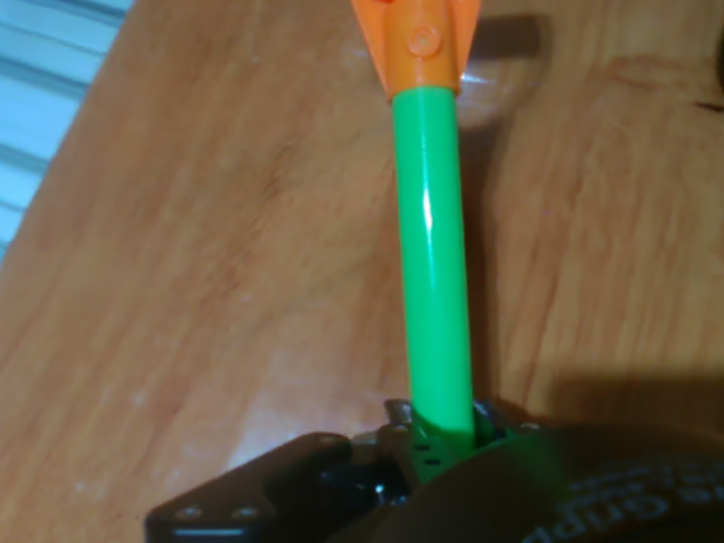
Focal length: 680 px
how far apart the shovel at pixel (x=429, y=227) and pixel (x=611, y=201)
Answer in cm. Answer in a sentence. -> It comes to 17.3cm.
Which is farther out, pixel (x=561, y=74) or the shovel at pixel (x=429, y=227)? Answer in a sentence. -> My answer is pixel (x=561, y=74).
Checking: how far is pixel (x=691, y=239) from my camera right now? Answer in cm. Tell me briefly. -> About 30.8cm from the camera.
